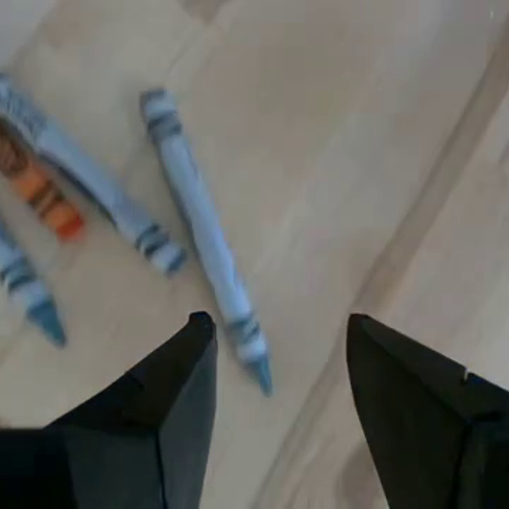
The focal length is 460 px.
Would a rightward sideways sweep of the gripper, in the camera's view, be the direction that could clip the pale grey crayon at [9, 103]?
no
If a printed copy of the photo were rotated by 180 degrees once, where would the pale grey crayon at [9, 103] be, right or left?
right
